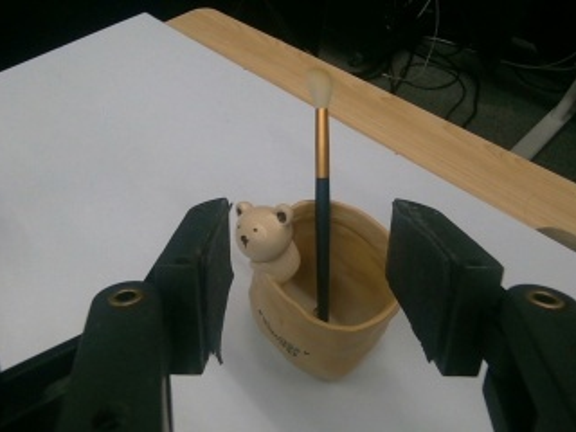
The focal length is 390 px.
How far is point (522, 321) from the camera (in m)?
0.062
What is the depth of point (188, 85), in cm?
42.2
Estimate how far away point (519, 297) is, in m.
0.067
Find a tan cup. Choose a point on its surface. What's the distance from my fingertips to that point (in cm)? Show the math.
Where the fingertips would meet: pixel (307, 238), depth ≈ 11.2 cm
Tan cup: pixel (326, 346), depth ≈ 18.7 cm
Ahead = object depth - fingertip depth = 18.7 - 11.2 = 7.5 cm
Right of the fingertips ≈ 1.5 cm
Down from the fingertips ≈ 5.6 cm
Straight-line distance = sqrt(ahead^2 + right^2 + down^2) = sqrt(7.5^2 + 1.5^2 + 5.6^2) = 9.5 cm
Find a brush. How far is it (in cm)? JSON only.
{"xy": [317, 78], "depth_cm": 19.5}
